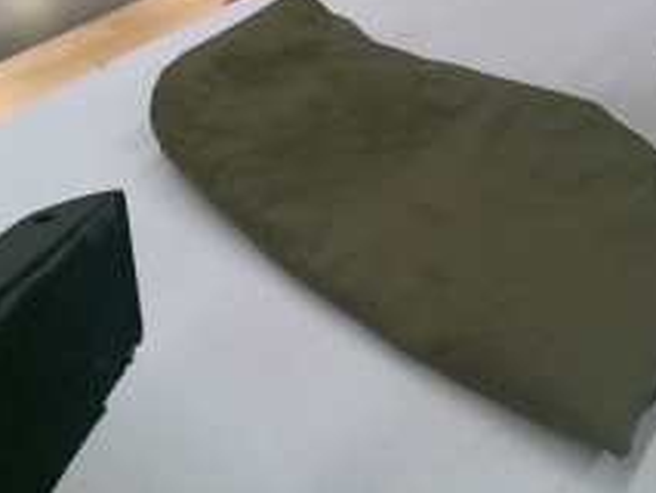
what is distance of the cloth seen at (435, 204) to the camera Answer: 29.8 cm
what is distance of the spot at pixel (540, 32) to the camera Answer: 44.6 cm
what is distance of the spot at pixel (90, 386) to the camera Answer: 8.2 cm
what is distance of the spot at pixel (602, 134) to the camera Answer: 30.2 cm
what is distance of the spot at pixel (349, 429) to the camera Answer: 25.4 cm
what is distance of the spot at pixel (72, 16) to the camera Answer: 198.7 cm
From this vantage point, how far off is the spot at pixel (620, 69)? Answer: 40.7 cm
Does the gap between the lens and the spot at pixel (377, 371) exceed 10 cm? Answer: yes
